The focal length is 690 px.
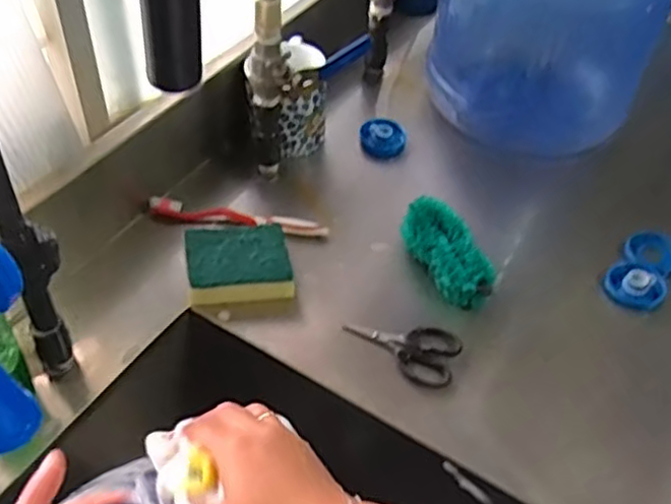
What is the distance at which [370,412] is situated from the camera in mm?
588

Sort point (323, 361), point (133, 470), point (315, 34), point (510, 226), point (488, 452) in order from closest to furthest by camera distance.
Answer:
point (133, 470), point (488, 452), point (323, 361), point (510, 226), point (315, 34)

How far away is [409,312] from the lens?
69.2 centimetres

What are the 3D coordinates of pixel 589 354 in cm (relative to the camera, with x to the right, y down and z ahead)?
(28.9, 11.7, 79.0)

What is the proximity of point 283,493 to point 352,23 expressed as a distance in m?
0.721

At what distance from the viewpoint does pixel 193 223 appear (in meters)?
0.734

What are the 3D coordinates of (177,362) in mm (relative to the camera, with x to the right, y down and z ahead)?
(-150, 105, 657)

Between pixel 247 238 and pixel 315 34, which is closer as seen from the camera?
pixel 247 238

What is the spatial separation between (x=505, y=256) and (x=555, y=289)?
0.241 ft

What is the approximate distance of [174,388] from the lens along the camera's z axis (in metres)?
0.654

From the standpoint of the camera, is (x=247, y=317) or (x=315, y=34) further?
(x=315, y=34)

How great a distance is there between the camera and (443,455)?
22.39 inches

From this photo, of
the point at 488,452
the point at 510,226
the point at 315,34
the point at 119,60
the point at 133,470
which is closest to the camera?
the point at 133,470

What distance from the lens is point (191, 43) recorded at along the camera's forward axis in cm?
24.2

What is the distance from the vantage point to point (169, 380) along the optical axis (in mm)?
651

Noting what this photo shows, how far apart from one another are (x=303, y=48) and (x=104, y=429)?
45.8 centimetres

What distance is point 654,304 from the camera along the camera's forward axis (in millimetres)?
698

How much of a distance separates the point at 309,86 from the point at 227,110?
0.135m

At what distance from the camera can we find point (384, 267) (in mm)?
713

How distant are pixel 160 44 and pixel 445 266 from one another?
1.530 ft

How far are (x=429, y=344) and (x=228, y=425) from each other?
24.5cm

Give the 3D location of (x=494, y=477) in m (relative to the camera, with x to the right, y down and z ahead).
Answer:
(0.127, 0.180, 0.555)
